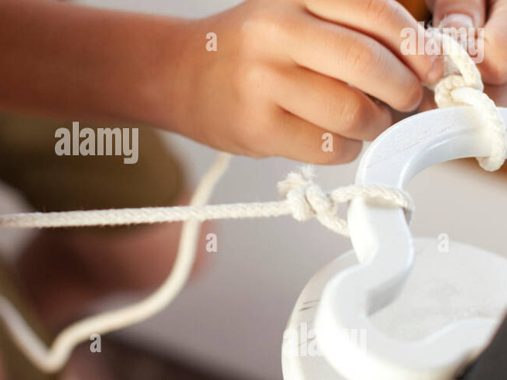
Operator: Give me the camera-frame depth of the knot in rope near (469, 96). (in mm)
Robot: 491 mm.
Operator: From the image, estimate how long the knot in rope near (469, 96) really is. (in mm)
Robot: 55 mm.
